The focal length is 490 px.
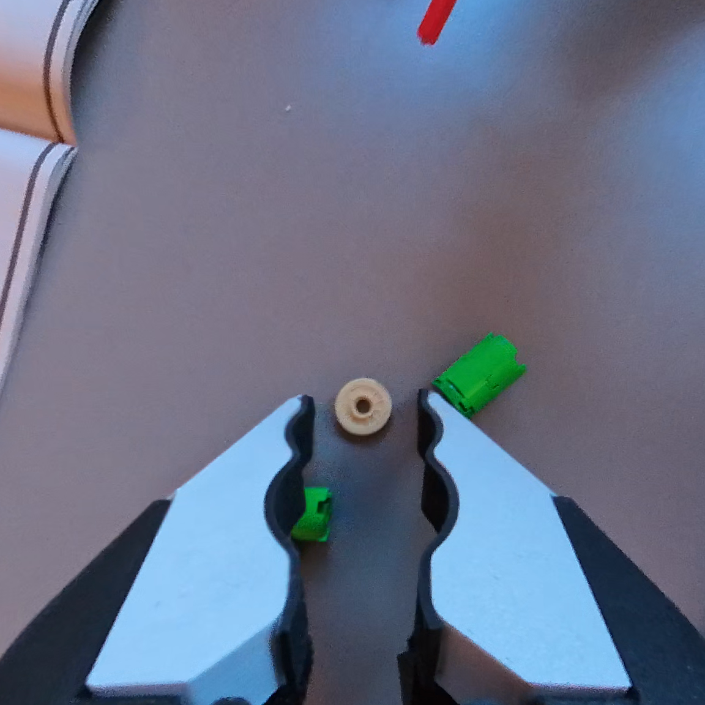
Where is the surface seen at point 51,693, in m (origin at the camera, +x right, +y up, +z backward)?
(-0.038, -0.044, -0.056)

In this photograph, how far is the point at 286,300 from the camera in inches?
6.61

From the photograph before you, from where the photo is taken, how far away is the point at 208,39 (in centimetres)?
19.3

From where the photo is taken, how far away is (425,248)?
167mm

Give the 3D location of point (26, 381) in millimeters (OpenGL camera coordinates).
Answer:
(-110, -13, -172)

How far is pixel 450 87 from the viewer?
179mm

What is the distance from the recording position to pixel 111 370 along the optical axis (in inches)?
6.65

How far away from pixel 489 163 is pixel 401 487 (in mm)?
107

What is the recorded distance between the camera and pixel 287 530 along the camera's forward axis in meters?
0.103

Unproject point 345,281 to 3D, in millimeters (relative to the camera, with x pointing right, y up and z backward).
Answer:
(-2, 20, -167)

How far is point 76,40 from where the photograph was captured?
0.604 feet

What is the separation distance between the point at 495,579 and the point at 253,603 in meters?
0.038

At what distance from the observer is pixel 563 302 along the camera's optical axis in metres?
0.157

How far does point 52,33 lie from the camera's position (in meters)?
0.182
